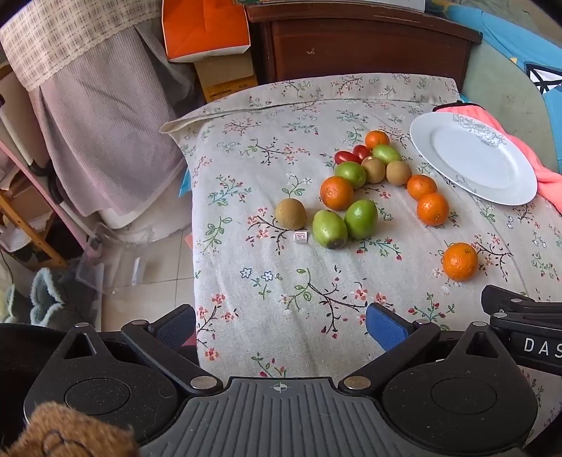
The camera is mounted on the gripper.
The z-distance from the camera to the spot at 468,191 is 246 mm.
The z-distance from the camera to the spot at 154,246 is 662 mm.
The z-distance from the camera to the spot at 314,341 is 182 mm.
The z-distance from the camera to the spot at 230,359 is 180 mm.
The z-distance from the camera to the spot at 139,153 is 486 mm.
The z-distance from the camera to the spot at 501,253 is 196 mm.
